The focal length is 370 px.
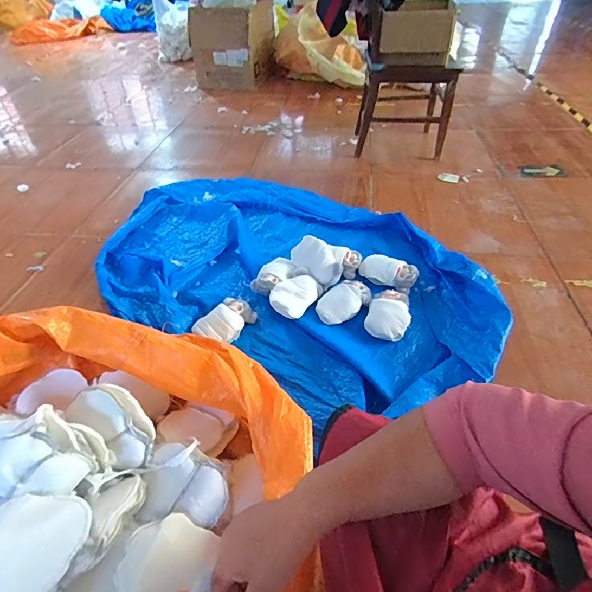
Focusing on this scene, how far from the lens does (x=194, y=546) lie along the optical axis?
0.599m

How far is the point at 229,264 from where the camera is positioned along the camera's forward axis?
1276mm

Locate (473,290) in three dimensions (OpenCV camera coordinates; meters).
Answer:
(0.517, -0.017, 1.073)

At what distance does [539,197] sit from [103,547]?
1.794 m

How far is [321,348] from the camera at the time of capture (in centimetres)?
100.8

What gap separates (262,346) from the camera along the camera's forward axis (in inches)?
40.79

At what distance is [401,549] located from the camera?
14.88 inches

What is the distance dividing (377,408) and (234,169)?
1743mm

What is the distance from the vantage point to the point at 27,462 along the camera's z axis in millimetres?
573

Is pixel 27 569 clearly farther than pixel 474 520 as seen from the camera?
Yes

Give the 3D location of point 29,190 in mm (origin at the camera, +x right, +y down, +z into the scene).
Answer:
(-1268, -503, 1751)

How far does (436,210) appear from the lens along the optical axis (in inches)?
61.92

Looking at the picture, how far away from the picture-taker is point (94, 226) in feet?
4.733

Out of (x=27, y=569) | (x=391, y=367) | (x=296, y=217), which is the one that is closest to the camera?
(x=27, y=569)

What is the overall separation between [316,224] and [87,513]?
109.6cm

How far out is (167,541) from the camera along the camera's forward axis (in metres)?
0.583

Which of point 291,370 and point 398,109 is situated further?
point 398,109

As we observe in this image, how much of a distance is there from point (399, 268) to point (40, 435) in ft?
3.263

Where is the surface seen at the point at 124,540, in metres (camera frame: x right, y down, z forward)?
(-0.288, 0.410, 0.619)

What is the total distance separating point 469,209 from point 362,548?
4.806 ft

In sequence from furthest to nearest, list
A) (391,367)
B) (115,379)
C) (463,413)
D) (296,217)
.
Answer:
(296,217)
(391,367)
(115,379)
(463,413)

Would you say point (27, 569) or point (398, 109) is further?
point (398, 109)

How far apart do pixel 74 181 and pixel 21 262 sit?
0.646 meters
